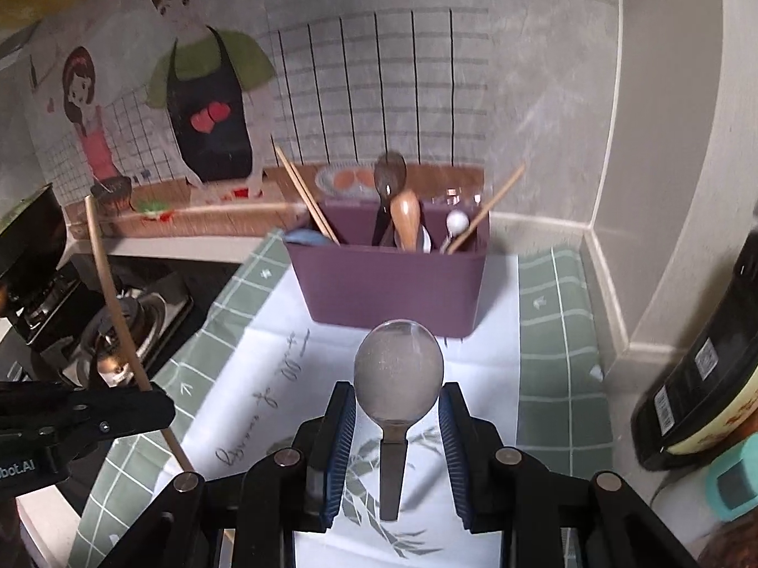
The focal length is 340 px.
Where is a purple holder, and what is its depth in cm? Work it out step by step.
Location: (353, 283)
Opposite edges: (289, 255), (482, 275)
Apparent size = √((482 - 289)² + (275 - 255)²) = 194 px
Physical size ≈ 17.7 cm
Depth = focal length × physical size / apparent size = 340 × 17.7 / 194 = 31.0 cm
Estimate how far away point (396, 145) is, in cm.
38.3
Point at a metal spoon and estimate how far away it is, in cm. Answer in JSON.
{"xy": [390, 381], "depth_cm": 12.8}
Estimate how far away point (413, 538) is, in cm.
20.6
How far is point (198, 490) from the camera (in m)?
0.06
